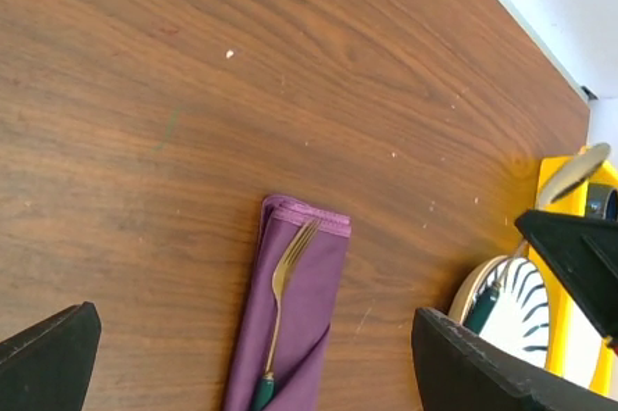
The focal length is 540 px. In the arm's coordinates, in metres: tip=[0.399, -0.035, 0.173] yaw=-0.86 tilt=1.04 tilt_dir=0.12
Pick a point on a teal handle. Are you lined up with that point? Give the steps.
Teal handle: pixel (263, 396)
Spot straight below the gripper: (35, 269)
Error right in the image ≈ 0.139 m
Error up in the image ≈ -0.093 m
Image right, in the arm's axes = (cos(yaw), sin(yaw)) = (cos(-0.86), sin(-0.86)) = (0.652, -0.758)
Image up, in the arm's axes = (-sin(yaw), cos(yaw)) = (0.758, 0.652)
Move = error right * image right + error up * image up = 0.139 * (0.652, -0.758) + (-0.093) * (0.758, 0.652) = (0.020, -0.166) m
New position = tip + move = (0.399, -0.035) + (0.020, -0.166) = (0.419, -0.201) m
Length of the move = sqrt(0.020^2 + (-0.166)^2) = 0.167 m
Lined up (within 0.02 m)? 0.167 >= 0.02, so no
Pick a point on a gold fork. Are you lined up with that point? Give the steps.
Gold fork: pixel (306, 233)
Spot straight below the gripper: (35, 269)
Error right in the image ≈ 0.168 m
Error up in the image ≈ 0.013 m
Image right, in the arm's axes = (cos(yaw), sin(yaw)) = (cos(-0.86), sin(-0.86)) = (0.652, -0.758)
Image up, in the arm's axes = (-sin(yaw), cos(yaw)) = (0.758, 0.652)
Move = error right * image right + error up * image up = 0.168 * (0.652, -0.758) + 0.013 * (0.758, 0.652) = (0.119, -0.119) m
New position = tip + move = (0.399, -0.035) + (0.119, -0.119) = (0.518, -0.154) m
Length of the move = sqrt(0.119^2 + (-0.119)^2) = 0.168 m
Lined up (within 0.02 m)? 0.168 >= 0.02, so no
